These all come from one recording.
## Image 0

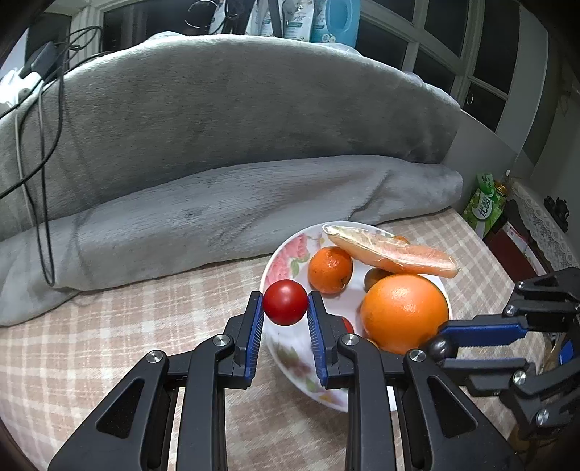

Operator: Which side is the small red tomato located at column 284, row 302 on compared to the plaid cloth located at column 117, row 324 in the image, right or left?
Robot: right
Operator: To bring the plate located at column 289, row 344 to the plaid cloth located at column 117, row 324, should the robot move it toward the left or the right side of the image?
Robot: left
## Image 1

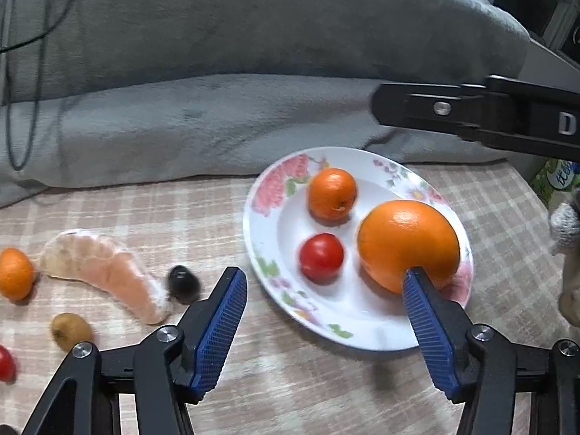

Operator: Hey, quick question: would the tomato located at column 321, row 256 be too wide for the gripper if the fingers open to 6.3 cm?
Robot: no
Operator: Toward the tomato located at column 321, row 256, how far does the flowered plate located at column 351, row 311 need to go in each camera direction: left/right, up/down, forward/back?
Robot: left: 2.1 cm / up: 3.8 cm / forward: 0.2 cm
